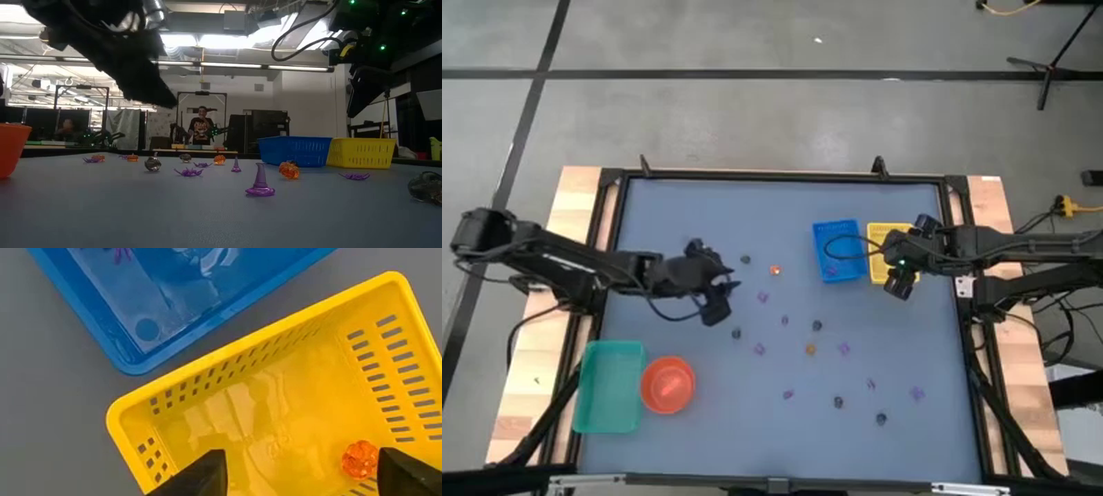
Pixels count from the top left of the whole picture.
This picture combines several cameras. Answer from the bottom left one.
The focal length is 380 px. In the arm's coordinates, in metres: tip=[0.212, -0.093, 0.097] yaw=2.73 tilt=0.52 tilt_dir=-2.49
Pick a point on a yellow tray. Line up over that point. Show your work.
Yellow tray: pixel (424, 392)
Where the gripper would land: (233, 458)
Error right in the picture ≈ 0.096 m
Error up in the picture ≈ 0.035 m
Picture right, in the arm's axes = (cos(yaw), sin(yaw)) = (cos(2.73), sin(2.73)) = (-0.916, 0.400)
Picture up, in the arm's axes = (-sin(yaw), cos(yaw)) = (-0.400, -0.916)
Move = error right · picture right + error up · picture up = 0.096 · (-0.916, 0.400) + 0.035 · (-0.400, -0.916) = (-0.102, 0.006) m
Target = tip + move = (0.212, -0.093) + (-0.102, 0.006) = (0.110, -0.087) m
Length of the move = √((-0.102)² + 0.006²) = 0.102 m
Lined up already (within 0.02 m)? 0.102 ≥ 0.02, so no
